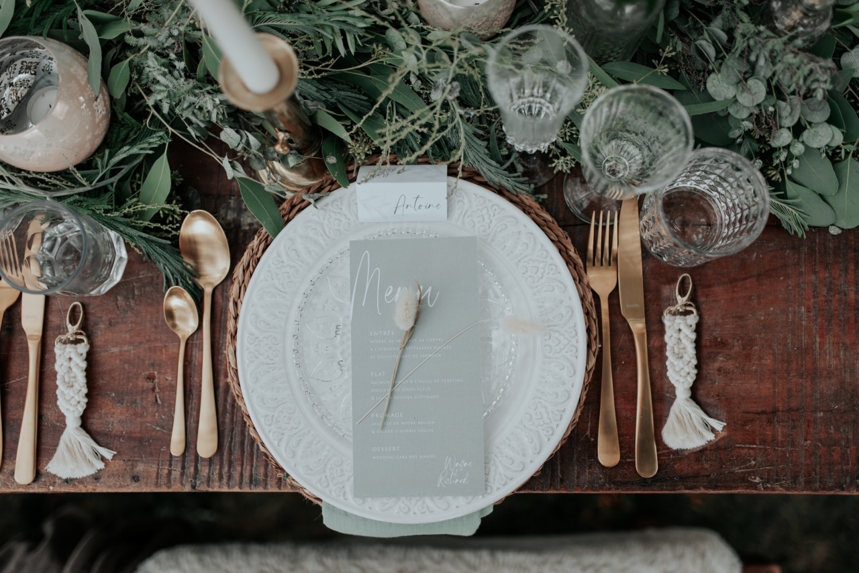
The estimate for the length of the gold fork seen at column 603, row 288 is 0.209 metres.
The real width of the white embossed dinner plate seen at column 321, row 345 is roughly 0.276 metres.
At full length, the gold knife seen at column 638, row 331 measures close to 0.228 metres.
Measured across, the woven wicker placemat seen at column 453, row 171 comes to 0.287 metres.
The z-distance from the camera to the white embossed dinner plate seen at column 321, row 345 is 0.556 metres.
